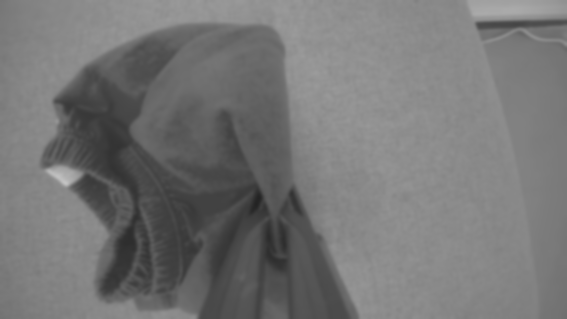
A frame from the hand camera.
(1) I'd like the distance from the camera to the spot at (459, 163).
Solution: 190 mm
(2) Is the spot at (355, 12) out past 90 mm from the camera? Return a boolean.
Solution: True
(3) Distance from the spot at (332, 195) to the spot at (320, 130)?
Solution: 53 mm
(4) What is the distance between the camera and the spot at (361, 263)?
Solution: 169 mm
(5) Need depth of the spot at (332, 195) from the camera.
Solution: 174 mm
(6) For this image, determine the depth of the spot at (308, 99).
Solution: 183 mm
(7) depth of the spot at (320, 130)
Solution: 180 mm
